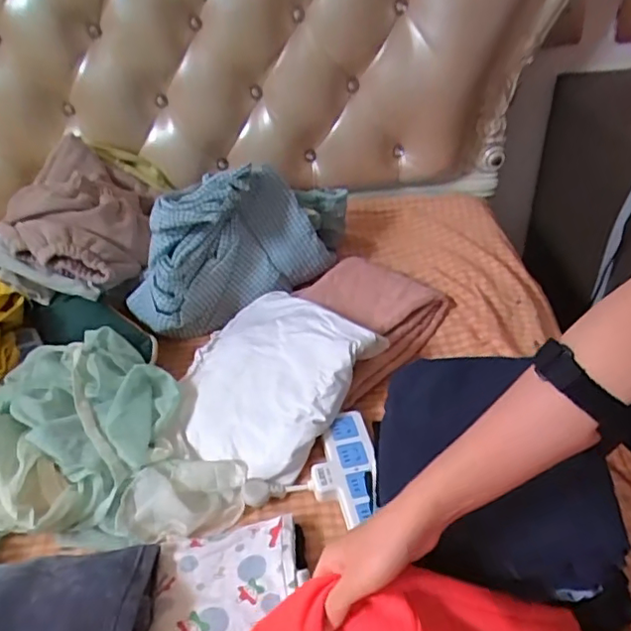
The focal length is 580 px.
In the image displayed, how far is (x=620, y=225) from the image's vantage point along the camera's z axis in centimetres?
100.8

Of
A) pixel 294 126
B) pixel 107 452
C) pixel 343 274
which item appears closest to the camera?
pixel 107 452

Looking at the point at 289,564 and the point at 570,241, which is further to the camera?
the point at 570,241

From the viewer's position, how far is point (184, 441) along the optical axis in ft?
2.467

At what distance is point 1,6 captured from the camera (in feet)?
3.000

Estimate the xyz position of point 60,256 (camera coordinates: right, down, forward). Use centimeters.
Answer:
(-38.7, -8.9, 87.2)

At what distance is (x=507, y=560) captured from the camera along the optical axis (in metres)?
0.489

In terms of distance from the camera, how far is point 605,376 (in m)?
0.383

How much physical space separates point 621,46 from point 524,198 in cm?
37.4

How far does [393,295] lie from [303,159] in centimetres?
40.9

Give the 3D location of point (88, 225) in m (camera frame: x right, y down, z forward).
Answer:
(-0.360, -0.142, 0.914)

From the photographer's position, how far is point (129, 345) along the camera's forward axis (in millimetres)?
833

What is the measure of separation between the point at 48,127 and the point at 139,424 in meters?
0.597

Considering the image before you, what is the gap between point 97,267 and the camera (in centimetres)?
90.7

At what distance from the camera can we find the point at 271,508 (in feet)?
2.277

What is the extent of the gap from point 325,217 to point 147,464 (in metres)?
0.533

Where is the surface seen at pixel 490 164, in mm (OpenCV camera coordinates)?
(379, -327, 1247)

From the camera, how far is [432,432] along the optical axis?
1.965ft

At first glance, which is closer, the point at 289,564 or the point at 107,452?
the point at 289,564

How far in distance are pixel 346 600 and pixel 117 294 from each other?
69.4 cm

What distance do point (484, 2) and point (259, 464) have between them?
90.9 cm

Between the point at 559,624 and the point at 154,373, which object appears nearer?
the point at 559,624

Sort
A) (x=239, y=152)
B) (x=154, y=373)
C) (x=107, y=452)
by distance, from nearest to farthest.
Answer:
1. (x=107, y=452)
2. (x=154, y=373)
3. (x=239, y=152)
